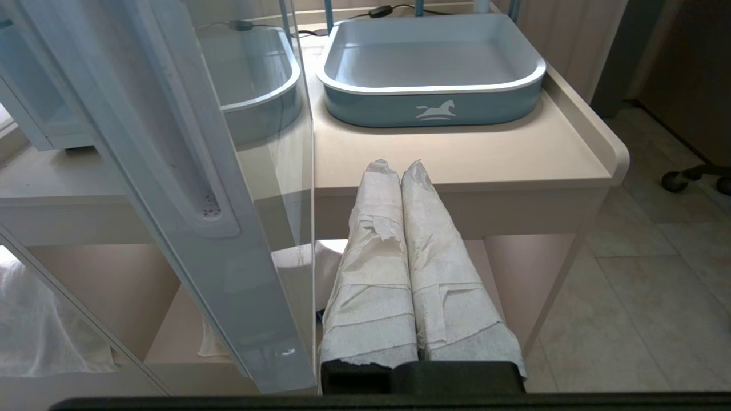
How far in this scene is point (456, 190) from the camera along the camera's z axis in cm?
44.4

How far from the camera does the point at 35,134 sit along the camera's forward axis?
1.654ft

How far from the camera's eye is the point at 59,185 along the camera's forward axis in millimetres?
480

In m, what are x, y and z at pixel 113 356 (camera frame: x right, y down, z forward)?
(-0.562, 0.333, 0.816)

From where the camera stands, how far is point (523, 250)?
2.335 feet

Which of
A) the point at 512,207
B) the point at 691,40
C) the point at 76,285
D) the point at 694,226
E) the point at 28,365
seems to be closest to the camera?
the point at 512,207

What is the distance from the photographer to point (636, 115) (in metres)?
2.044

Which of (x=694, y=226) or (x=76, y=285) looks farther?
(x=694, y=226)

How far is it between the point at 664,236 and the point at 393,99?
1531 mm

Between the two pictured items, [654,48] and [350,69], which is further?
[654,48]

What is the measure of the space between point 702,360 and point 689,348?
0.134 ft

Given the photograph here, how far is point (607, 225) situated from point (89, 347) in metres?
1.765

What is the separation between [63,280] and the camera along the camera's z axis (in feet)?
2.049

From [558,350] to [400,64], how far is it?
1.026 metres

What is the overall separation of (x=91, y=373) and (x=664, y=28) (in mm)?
2826

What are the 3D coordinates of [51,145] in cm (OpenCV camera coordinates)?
(-44.4, -8.5, 51.8)

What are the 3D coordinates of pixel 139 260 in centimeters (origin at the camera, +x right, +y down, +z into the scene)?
(-49.6, 11.6, 80.4)

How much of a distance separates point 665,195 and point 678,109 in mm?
661

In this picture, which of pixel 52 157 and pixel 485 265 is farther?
pixel 485 265

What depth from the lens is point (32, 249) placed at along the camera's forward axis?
0.566 metres

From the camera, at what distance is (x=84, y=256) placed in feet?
2.159

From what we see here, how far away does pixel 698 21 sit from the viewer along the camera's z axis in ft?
5.912

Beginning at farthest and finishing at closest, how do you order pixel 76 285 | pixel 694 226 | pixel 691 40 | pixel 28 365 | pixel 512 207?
1. pixel 691 40
2. pixel 694 226
3. pixel 28 365
4. pixel 76 285
5. pixel 512 207
